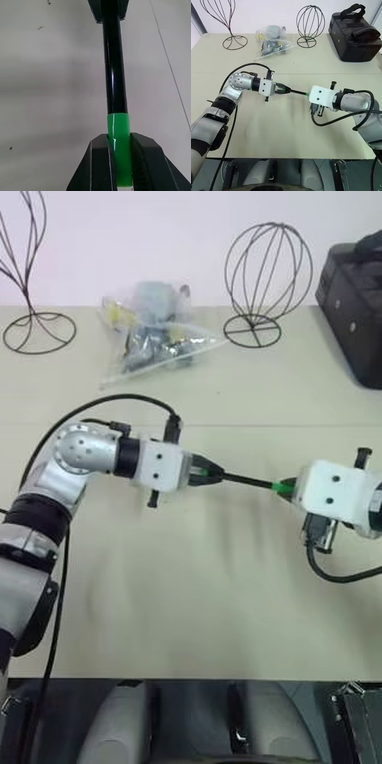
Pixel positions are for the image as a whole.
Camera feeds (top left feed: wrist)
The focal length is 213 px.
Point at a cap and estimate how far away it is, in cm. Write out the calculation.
Position in the image: (119, 134)
Edge pixels: (118, 113), (121, 186)
Size in pixels = sqrt((121 - 118)^2 + (186 - 113)^2) = 73 px
True size ≈ 3.3 cm
Depth = focal length * true size / size in pixels = 213 * 3.3 / 73 = 9.6 cm
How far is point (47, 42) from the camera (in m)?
0.196
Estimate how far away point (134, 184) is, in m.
0.086
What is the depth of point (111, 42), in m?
0.114
